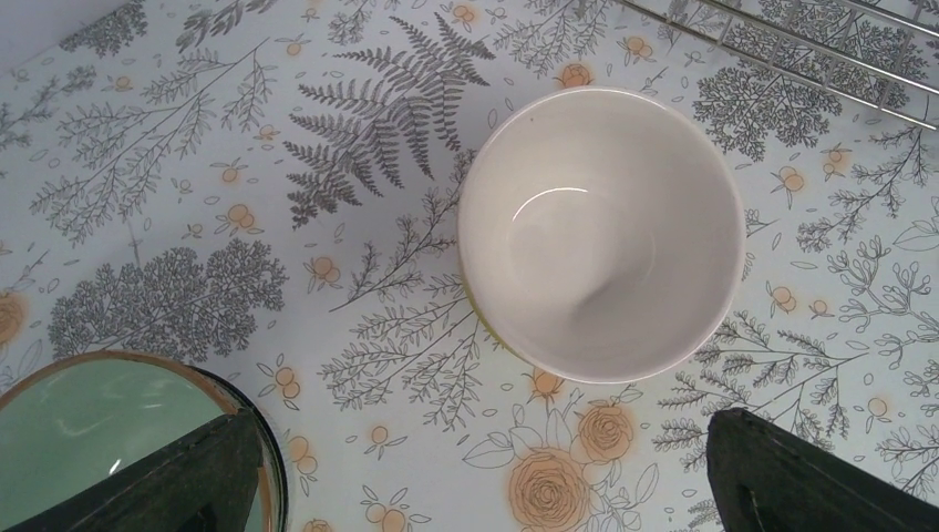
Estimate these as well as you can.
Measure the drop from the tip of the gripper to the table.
0.15 m.
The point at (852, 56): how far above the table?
0.00 m.
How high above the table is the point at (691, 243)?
0.05 m.
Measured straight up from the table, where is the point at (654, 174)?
0.06 m.
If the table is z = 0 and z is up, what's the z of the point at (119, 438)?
0.05 m.
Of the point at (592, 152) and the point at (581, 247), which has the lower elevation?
The point at (581, 247).
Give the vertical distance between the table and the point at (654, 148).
0.07 m.
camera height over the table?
0.25 m.
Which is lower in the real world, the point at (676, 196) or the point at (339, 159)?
The point at (339, 159).
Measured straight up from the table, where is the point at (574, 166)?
0.05 m.
